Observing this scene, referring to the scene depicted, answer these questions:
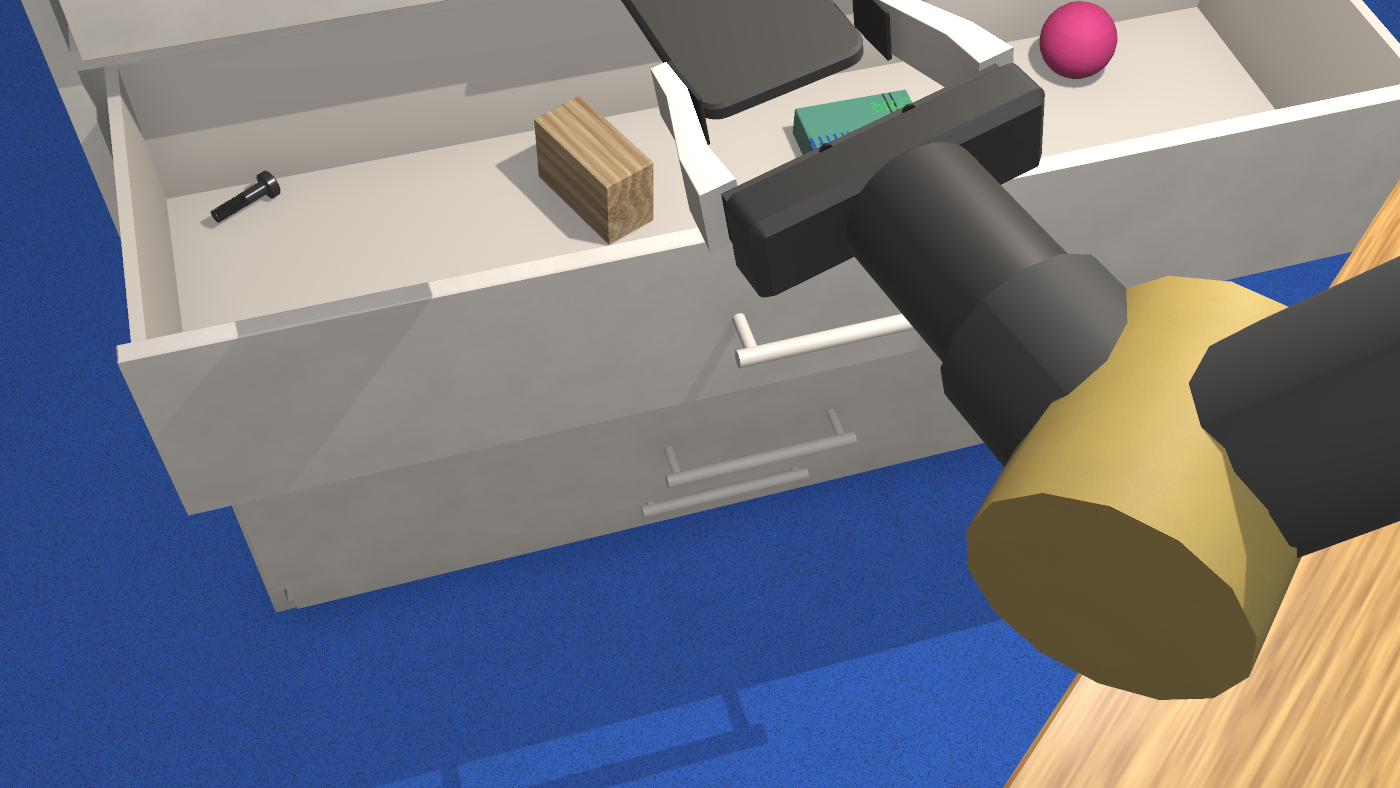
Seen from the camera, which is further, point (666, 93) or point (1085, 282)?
point (666, 93)

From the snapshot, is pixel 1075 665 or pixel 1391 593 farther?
pixel 1391 593

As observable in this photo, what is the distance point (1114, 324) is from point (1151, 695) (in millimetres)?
109

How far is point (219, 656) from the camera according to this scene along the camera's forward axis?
139.8 centimetres

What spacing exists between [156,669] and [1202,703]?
3.544ft

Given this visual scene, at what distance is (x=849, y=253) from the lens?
1.744ft

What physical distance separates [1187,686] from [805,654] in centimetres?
100.4

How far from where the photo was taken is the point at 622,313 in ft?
2.82

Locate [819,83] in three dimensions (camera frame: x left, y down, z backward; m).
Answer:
(-0.090, -0.234, -1.129)

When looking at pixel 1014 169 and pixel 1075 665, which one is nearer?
pixel 1075 665

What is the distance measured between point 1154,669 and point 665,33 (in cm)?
31.2

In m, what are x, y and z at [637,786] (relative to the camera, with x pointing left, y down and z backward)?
(0.056, 0.349, -1.333)

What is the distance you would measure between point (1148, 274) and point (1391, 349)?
0.63 metres

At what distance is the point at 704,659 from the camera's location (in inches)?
55.50

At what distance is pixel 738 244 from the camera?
1.716 feet

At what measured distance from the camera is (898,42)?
1.912 ft

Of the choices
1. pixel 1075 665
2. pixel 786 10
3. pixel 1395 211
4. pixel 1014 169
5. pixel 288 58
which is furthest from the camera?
pixel 288 58

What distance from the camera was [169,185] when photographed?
1032 millimetres

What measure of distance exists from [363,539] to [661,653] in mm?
334

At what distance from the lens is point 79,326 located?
162.9 cm

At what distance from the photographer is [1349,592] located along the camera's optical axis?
1.987 feet

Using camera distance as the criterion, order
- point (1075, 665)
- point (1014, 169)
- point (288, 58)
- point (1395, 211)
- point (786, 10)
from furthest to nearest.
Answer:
point (288, 58) > point (1395, 211) > point (786, 10) > point (1014, 169) > point (1075, 665)

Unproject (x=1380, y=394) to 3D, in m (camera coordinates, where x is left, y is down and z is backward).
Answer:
(-0.171, 0.000, -0.377)
